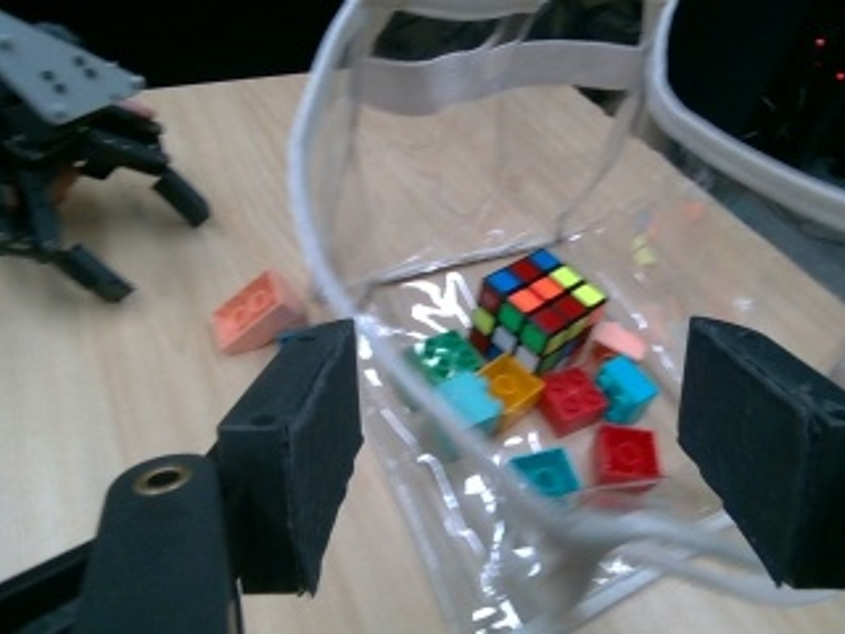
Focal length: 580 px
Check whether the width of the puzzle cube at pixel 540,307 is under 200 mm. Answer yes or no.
Yes.
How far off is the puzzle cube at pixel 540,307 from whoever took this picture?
329 mm.
